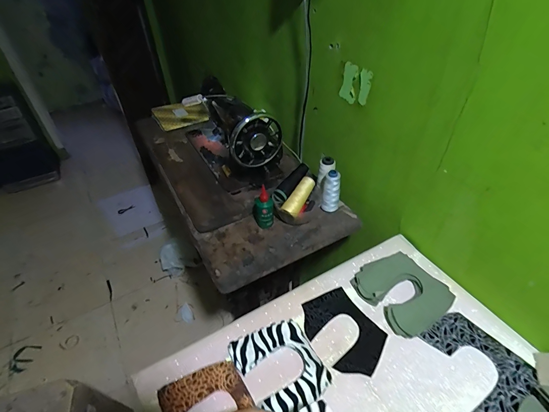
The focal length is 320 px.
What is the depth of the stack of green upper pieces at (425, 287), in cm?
62.4
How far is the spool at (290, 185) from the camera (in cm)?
80.1
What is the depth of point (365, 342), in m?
0.584
